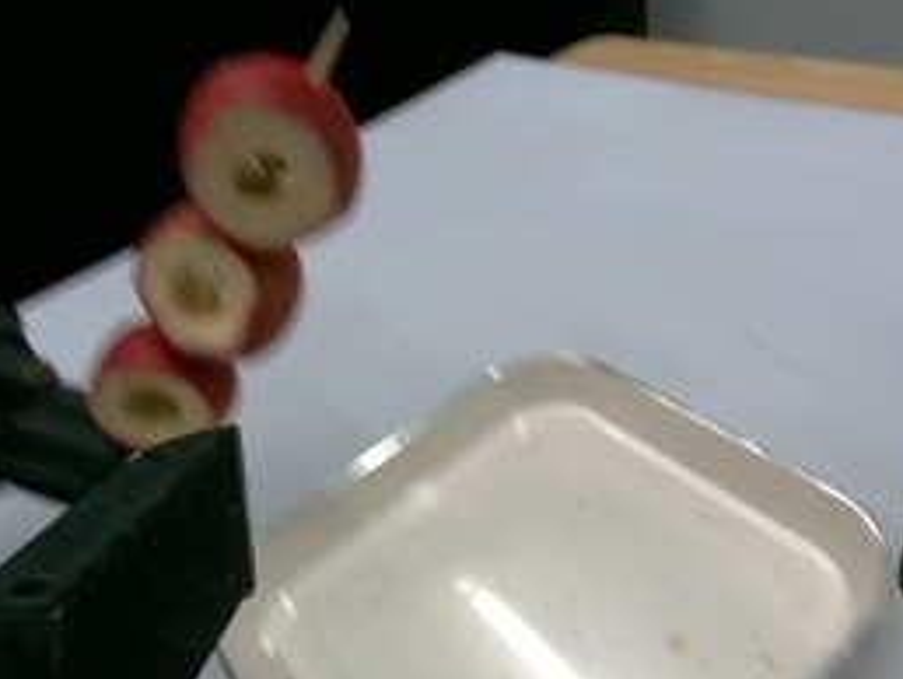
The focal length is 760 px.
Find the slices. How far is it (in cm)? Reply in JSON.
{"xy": [225, 285], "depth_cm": 14.6}
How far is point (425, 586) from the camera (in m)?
0.231
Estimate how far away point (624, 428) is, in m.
0.257
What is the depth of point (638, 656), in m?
0.196
